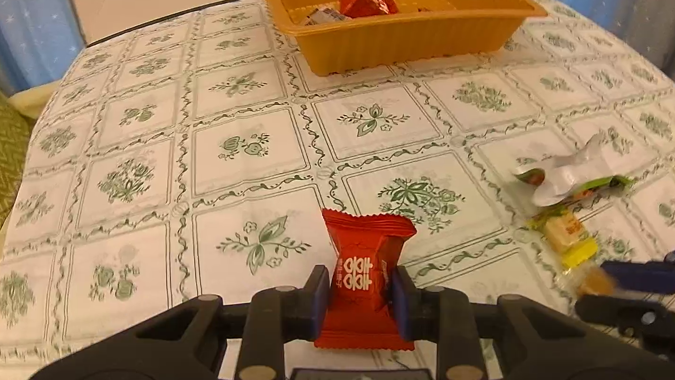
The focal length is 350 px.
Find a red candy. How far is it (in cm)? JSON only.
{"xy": [362, 278], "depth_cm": 13.7}
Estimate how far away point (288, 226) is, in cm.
20.5
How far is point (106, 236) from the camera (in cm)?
19.4
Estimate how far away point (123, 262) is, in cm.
18.3
